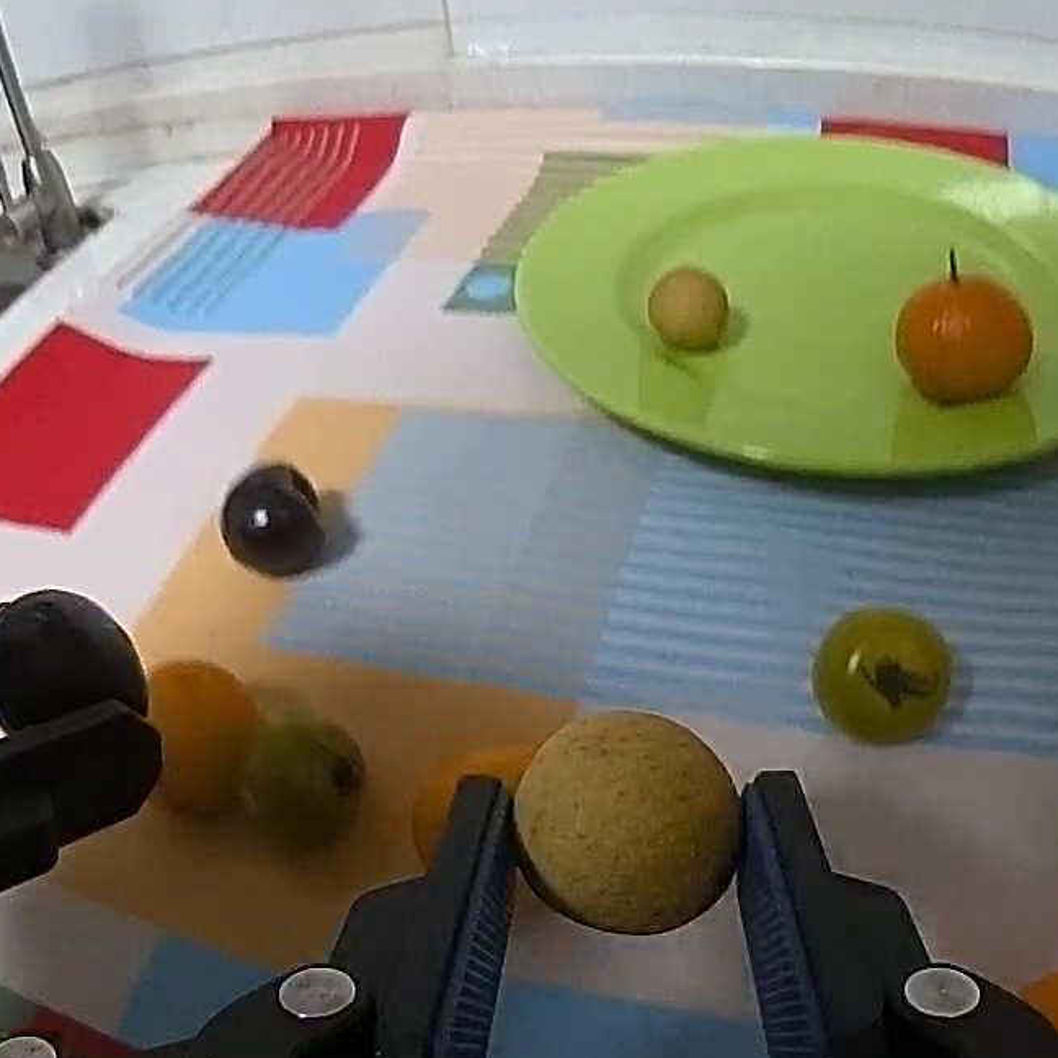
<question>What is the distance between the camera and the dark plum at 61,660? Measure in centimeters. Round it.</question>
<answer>The camera is 12 centimeters from the dark plum at 61,660.</answer>
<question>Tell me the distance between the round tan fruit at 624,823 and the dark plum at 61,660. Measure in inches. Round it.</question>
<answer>Roughly 3 inches.</answer>
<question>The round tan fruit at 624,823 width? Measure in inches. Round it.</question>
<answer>About 1 inch, judging by the image.</answer>
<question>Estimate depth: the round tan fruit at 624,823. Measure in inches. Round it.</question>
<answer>Roughly 4 inches from the viewpoint.</answer>
